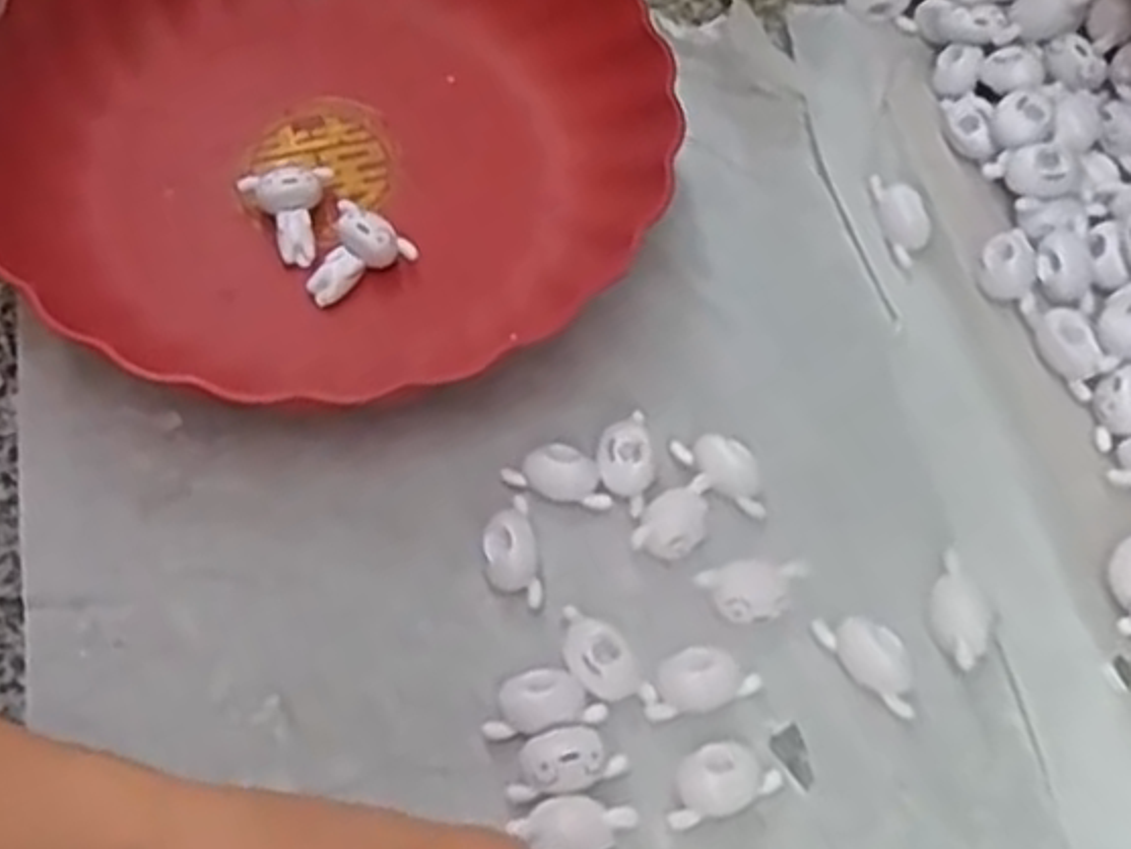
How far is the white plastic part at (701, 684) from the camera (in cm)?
35.2
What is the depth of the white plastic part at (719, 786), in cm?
33.7
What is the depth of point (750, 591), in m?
0.36
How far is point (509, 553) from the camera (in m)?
0.37
